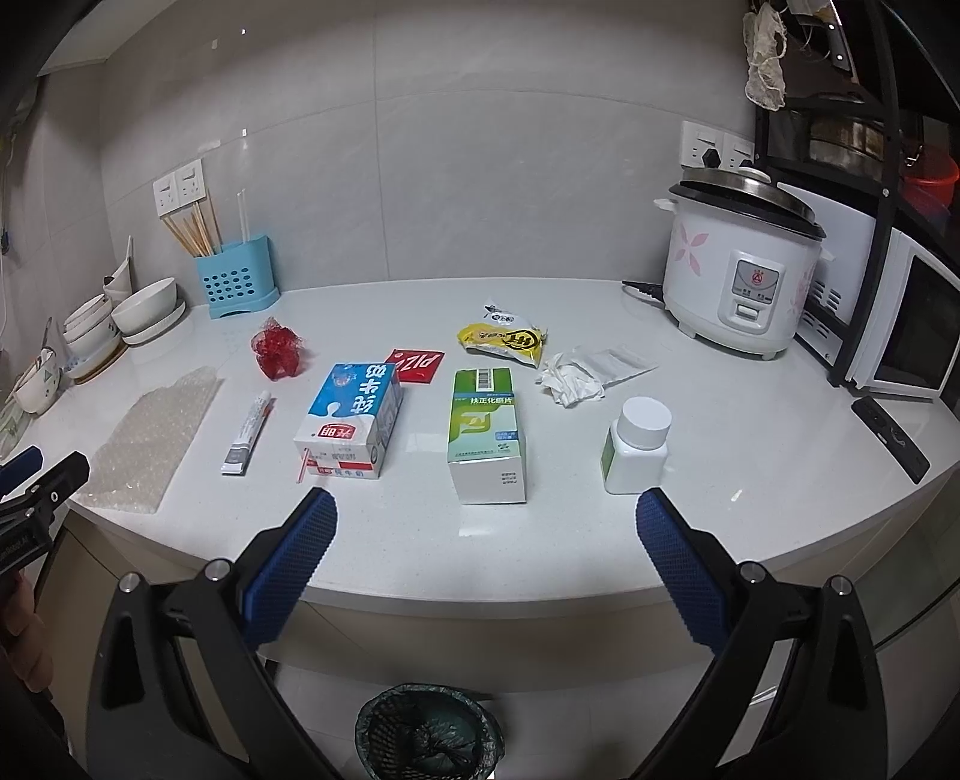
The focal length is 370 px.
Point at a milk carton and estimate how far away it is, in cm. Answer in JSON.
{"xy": [351, 420], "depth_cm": 27.5}
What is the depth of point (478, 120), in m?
0.468
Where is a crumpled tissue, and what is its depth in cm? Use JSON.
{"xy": [570, 384], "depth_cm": 35.0}
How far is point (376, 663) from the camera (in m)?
0.437
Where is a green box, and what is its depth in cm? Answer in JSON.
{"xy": [488, 437], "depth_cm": 24.7}
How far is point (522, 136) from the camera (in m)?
0.485
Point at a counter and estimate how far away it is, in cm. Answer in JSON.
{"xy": [540, 558], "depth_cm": 22.2}
